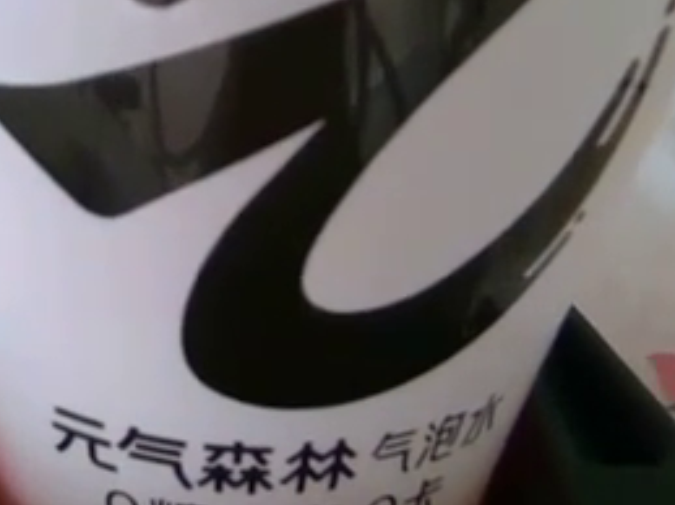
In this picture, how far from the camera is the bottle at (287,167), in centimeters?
5.6 cm.
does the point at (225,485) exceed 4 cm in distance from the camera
Yes.
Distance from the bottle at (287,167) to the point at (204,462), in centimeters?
2.9 cm.
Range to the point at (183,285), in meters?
0.060 m.
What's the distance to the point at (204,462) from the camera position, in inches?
2.8 in.
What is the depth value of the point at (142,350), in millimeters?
64 mm.
